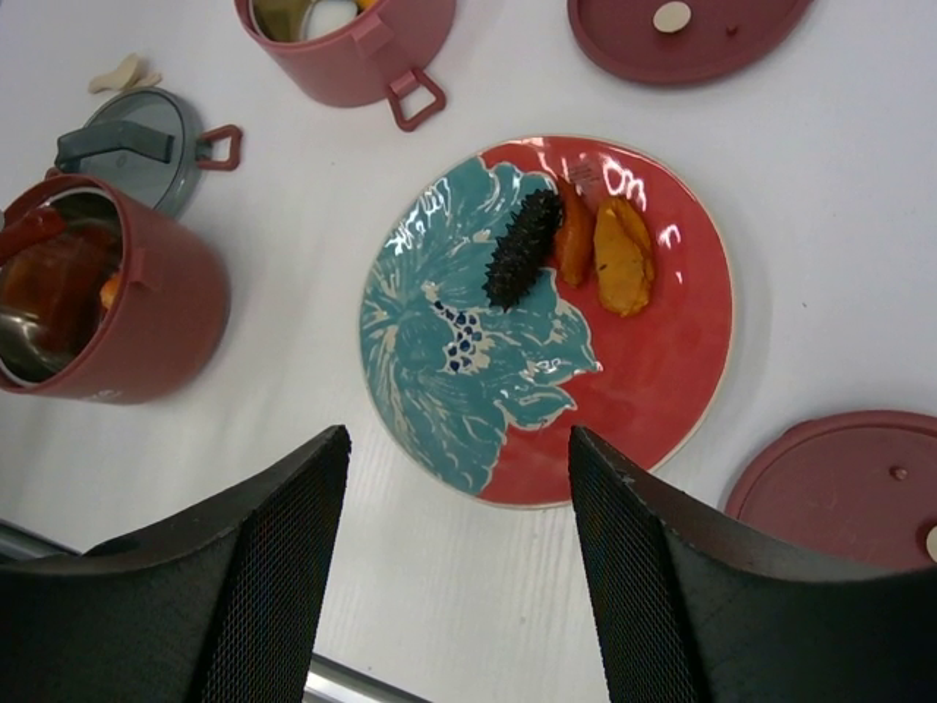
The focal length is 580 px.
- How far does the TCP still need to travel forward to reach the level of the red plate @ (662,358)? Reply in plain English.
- About 11 cm along the axis.
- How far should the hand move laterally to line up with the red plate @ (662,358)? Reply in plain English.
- My estimate is 11 cm right.
